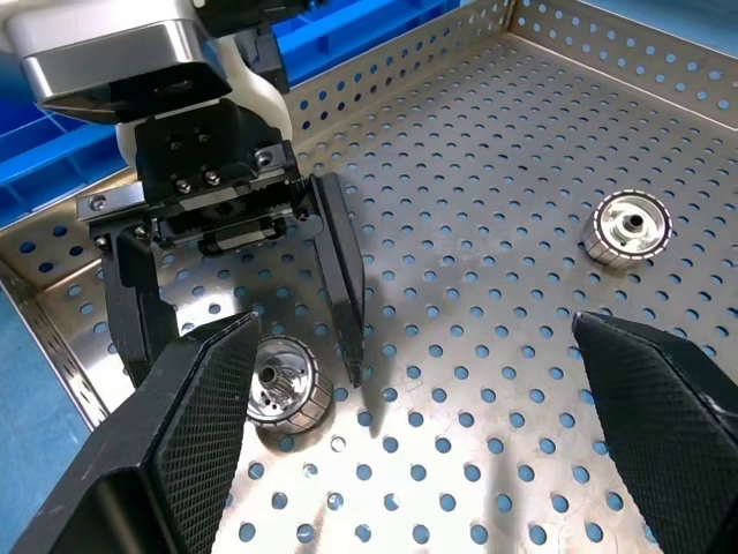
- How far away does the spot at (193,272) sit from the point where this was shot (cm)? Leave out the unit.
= 23.1
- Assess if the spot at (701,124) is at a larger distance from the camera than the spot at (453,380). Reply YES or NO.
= YES
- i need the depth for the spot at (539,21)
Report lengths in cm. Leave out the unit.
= 36.4
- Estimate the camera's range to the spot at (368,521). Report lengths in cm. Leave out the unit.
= 16.5
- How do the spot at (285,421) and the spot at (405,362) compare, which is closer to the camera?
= spot at (285,421)
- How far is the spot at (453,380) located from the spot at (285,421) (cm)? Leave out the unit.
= 7.6
